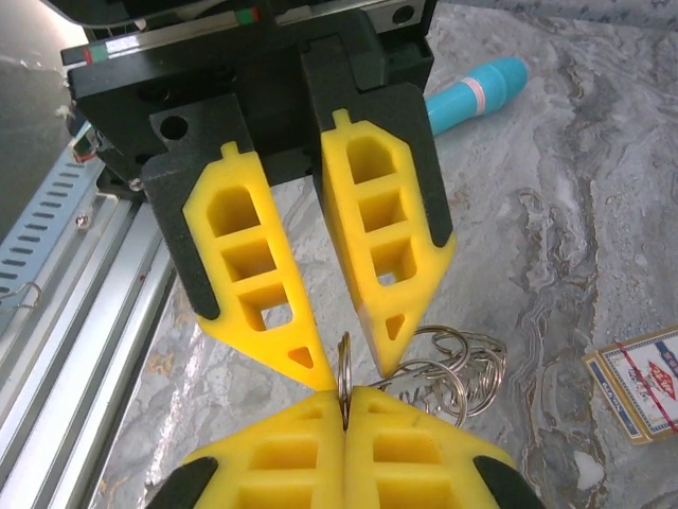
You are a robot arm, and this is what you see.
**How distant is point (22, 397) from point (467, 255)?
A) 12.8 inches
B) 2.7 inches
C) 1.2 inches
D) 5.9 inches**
A

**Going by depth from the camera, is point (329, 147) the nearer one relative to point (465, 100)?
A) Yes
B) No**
A

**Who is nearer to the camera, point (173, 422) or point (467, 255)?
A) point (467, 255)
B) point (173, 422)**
B

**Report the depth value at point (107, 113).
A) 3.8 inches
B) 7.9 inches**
A

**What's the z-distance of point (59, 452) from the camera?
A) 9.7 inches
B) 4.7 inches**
A

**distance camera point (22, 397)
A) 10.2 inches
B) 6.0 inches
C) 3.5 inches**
A

